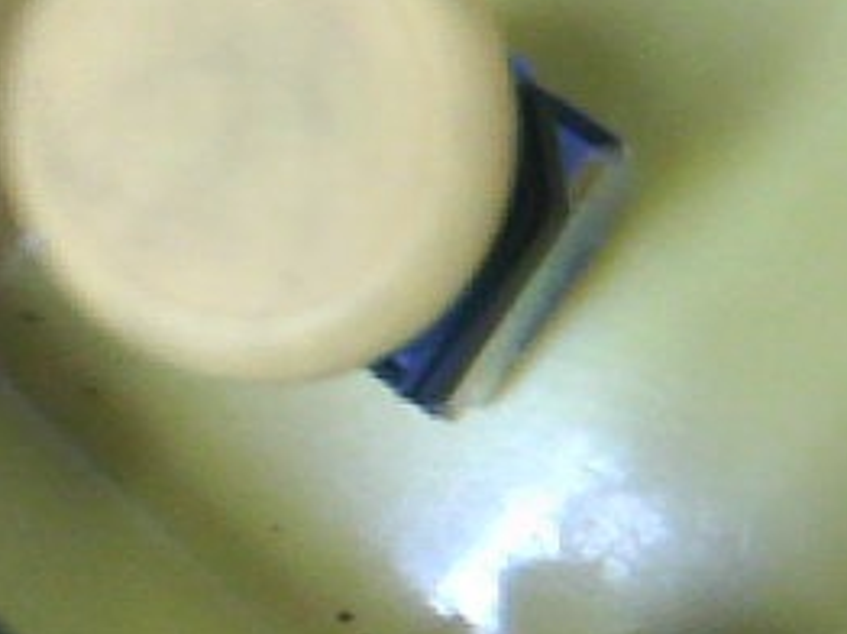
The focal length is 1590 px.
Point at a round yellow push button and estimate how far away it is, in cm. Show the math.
Location: (263, 111)
Edge pixels: (1, 122), (515, 122)
Apparent size = 515 - 1 = 514 px
Actual size: about 3.9 cm
Depth = focal length * actual size / apparent size = 1590 * 3.9 / 514 = 12.1 cm
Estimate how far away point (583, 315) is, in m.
0.20
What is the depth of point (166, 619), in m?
0.19
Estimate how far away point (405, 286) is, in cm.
12.0
